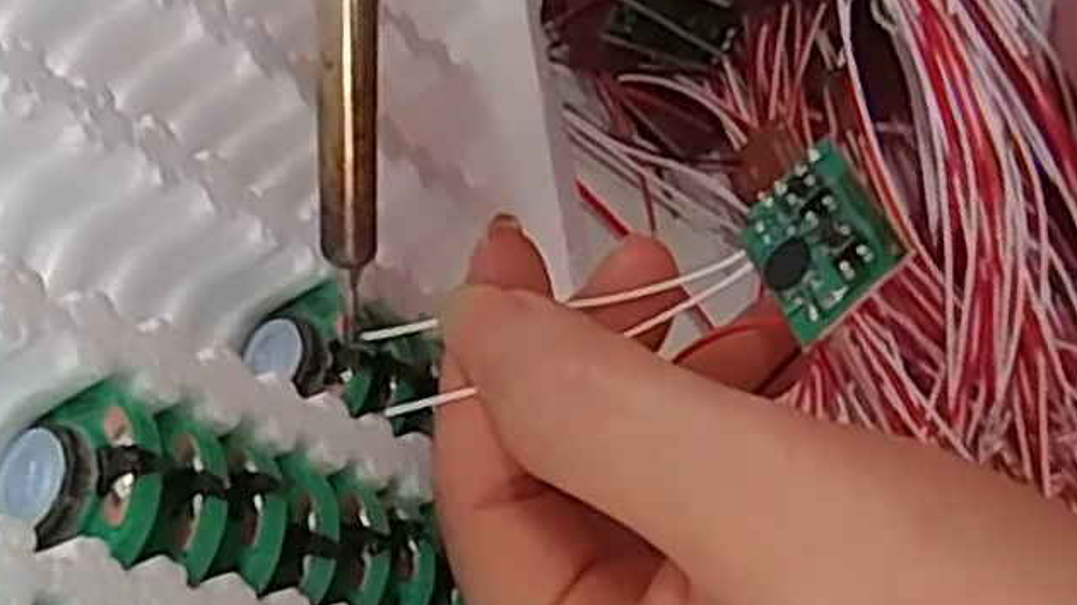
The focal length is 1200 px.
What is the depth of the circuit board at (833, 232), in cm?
16.4
